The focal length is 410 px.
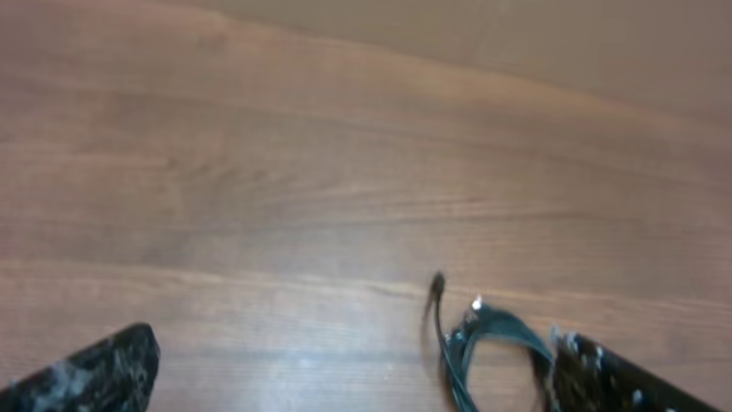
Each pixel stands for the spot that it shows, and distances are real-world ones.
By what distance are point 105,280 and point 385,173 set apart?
311 mm

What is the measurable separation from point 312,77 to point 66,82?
281 millimetres

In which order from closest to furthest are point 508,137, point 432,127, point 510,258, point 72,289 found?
point 72,289, point 510,258, point 432,127, point 508,137

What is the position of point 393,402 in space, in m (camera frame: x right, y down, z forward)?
(0.025, 0.181, 0.376)

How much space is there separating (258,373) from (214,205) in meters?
0.172

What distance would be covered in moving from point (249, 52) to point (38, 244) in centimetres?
32.8

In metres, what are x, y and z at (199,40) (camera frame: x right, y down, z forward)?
(-0.215, -0.214, 0.521)

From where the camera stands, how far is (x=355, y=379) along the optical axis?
37.6cm

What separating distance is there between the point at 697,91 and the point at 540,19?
377 mm

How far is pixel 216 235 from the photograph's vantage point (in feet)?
1.325

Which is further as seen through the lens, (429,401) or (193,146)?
(193,146)

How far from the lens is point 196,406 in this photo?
13.00 inches

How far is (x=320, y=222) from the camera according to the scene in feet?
1.456

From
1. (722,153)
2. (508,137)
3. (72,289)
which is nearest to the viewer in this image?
(72,289)

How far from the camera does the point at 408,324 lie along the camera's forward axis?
0.417 meters

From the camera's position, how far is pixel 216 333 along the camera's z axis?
0.361 metres

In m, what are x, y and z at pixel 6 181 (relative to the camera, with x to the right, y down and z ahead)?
(-0.333, -0.023, 0.370)

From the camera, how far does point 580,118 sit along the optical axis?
26.60 inches

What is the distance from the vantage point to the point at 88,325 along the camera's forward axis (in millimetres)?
335

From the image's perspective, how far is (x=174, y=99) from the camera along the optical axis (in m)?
0.467

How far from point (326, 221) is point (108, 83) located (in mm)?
291

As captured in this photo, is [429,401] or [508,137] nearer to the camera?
[429,401]

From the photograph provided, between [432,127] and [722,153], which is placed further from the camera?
[722,153]
